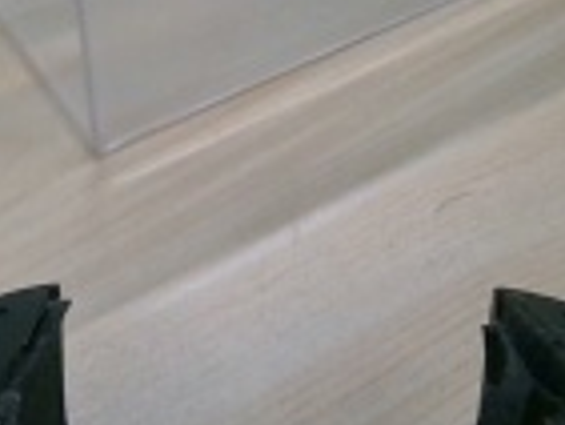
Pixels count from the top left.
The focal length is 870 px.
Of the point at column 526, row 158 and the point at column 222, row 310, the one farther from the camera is the point at column 526, row 158.
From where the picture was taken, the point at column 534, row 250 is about 18.0 centimetres away.
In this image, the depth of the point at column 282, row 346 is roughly 16.1 centimetres.
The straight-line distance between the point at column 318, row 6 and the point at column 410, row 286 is 6.3 centimetres.
